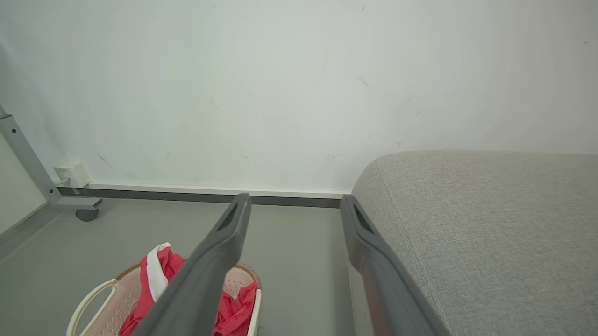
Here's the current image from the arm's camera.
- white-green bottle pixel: Not in frame
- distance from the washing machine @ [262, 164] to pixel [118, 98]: Not in the image
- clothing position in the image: [160, 270]
